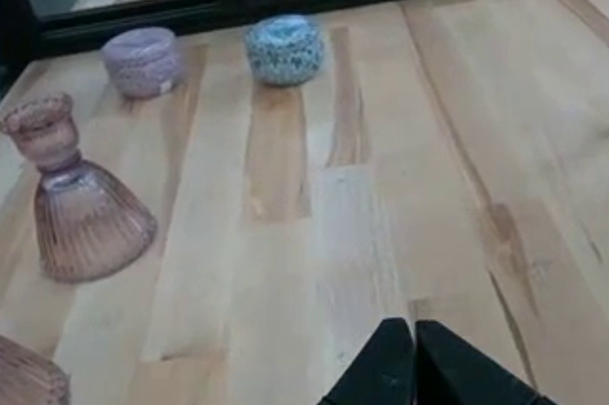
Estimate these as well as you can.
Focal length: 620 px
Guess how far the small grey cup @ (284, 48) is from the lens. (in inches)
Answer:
19 in.
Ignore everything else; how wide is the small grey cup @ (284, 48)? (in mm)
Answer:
61 mm.
